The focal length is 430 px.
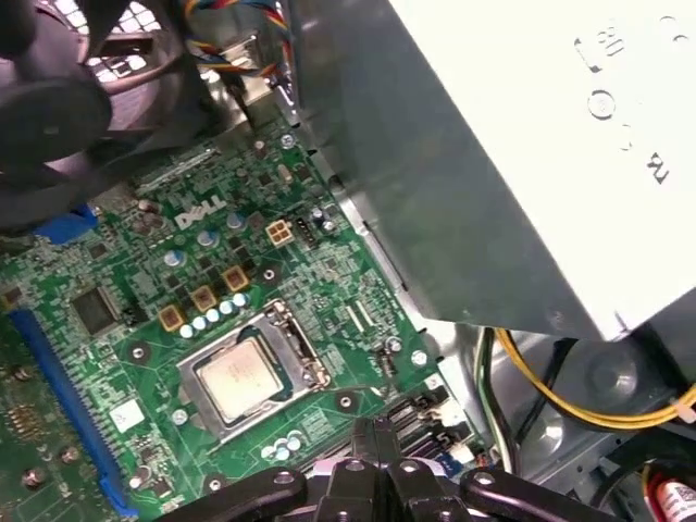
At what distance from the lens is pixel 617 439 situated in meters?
0.23

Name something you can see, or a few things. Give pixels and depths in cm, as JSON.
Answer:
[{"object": "grey power supply", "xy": [522, 163], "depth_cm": 8.6}, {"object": "dark fan", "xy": [65, 98], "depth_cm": 11.8}]

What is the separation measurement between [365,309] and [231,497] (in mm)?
138

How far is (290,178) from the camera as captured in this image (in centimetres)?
22.4

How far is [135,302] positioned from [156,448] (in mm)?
72

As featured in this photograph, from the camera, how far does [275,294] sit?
22.0 centimetres

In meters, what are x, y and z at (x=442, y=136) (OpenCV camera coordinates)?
(0.022, -0.030, 0.099)

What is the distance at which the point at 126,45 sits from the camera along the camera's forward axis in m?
0.15

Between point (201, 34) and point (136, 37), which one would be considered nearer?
point (136, 37)

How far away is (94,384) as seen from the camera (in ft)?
0.69

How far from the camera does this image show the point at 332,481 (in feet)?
0.32

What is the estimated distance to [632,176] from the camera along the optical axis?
86 mm

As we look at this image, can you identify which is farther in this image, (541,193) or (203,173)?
(203,173)

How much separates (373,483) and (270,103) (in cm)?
17.9

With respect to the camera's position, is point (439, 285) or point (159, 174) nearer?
point (439, 285)

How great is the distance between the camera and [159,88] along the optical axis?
158mm

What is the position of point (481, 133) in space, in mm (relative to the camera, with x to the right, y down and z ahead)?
(27, -27, 86)

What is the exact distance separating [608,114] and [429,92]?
0.04 metres
